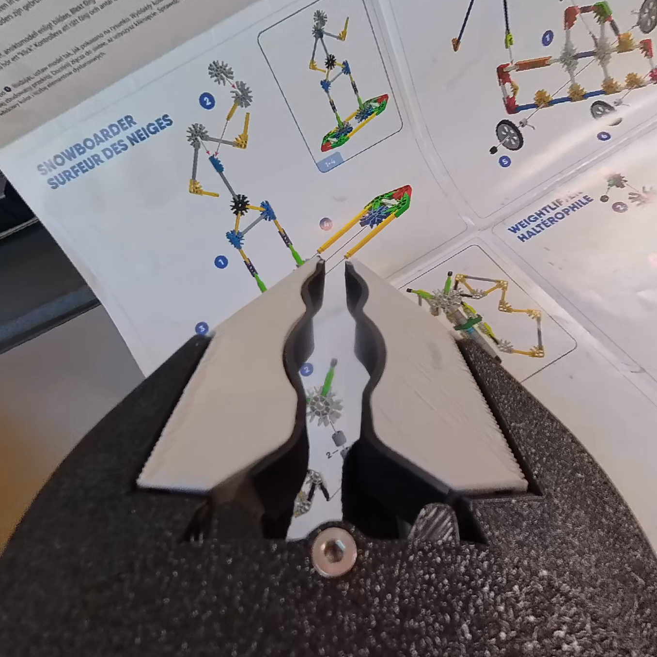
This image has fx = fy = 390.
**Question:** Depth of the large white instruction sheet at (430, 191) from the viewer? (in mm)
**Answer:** Roughly 207 mm.

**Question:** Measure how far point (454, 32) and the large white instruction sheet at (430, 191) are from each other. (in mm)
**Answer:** Roughly 75 mm.

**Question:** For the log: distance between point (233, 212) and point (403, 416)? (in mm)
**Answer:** Roughly 158 mm.

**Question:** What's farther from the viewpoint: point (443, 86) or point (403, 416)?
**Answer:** Point (443, 86).

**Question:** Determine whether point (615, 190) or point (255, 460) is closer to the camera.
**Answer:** Point (255, 460).

